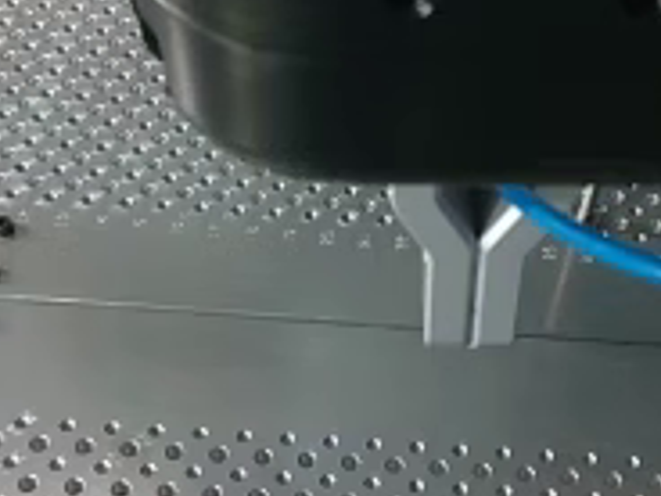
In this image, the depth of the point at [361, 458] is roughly 50cm.
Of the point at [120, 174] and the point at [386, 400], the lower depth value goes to the point at [386, 400].
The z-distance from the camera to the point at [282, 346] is 53cm.
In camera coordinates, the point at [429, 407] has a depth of 51cm.
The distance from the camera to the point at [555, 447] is 50cm.
